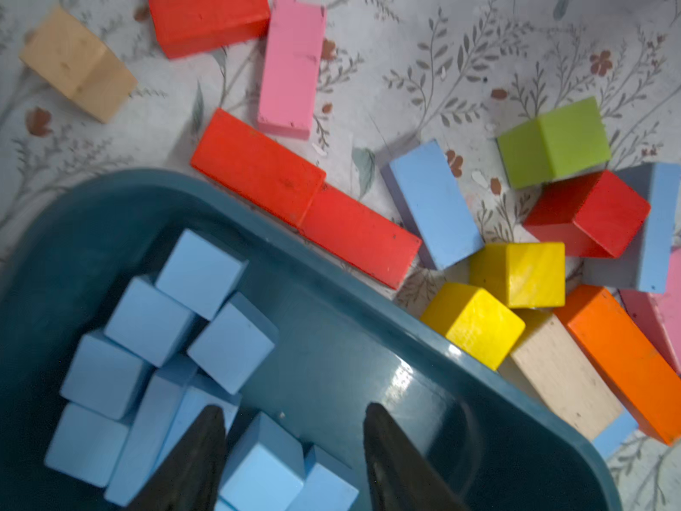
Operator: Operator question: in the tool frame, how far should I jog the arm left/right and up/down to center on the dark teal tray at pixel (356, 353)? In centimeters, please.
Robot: Right 3 centimetres, down 3 centimetres
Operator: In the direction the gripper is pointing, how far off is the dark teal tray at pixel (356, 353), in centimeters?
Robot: 6 centimetres
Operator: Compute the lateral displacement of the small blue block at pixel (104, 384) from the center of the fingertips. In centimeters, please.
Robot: Left 8 centimetres
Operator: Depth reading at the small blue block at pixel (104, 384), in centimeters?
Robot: 12 centimetres
